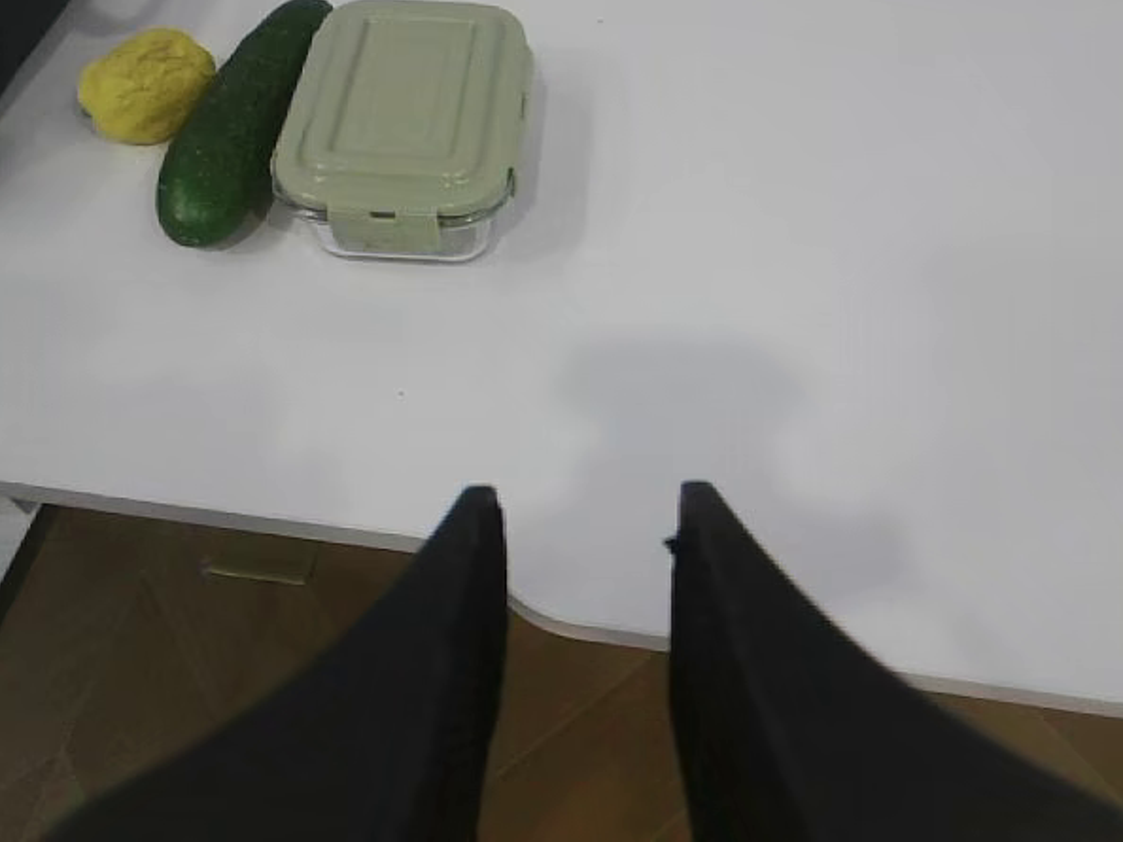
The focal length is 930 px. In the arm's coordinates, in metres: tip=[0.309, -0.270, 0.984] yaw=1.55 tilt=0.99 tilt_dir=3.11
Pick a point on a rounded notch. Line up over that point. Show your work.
Rounded notch: at (554, 621)
Where the gripper would land: (560, 796)
Gap right in the image ≈ -0.002 m
Gap up in the image ≈ 0.061 m
Image right, in the arm's axes = (cos(yaw), sin(yaw)) = (cos(1.55), sin(1.55)) = (0.021, 1.000)
Image up, in the arm's axes = (-sin(yaw), cos(yaw)) = (-1.000, 0.021)
Move = gap right * image right + gap up * image up = -0.002 * (0.021, 1.000) + 0.061 * (-1.000, 0.021) = (-0.061, -0.001) m
New position = tip + move = (0.309, -0.270) + (-0.061, -0.001) = (0.248, -0.271) m
Distance to move = sqrt((-0.061)^2 + (-0.001)^2) = 0.061 m
Lined up before moving (within 0.02 m)? 0.061 >= 0.02, so no
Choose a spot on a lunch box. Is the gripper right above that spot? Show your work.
Lunch box: at (405, 123)
Where the gripper would land: (560, 796)
Gap right in the image ≈ -0.072 m
Gap up in the image ≈ 0.272 m
Image right, in the arm's axes = (cos(yaw), sin(yaw)) = (cos(1.55), sin(1.55)) = (0.021, 1.000)
Image up, in the arm's axes = (-sin(yaw), cos(yaw)) = (-1.000, 0.021)
Move = gap right * image right + gap up * image up = -0.072 * (0.021, 1.000) + 0.272 * (-1.000, 0.021) = (-0.274, -0.066) m
New position = tip + move = (0.309, -0.270) + (-0.274, -0.066) = (0.035, -0.336) m
Distance to move = sqrt((-0.274)^2 + (-0.066)^2) = 0.282 m
Lined up (within 0.02 m)? 0.282 >= 0.02, so no
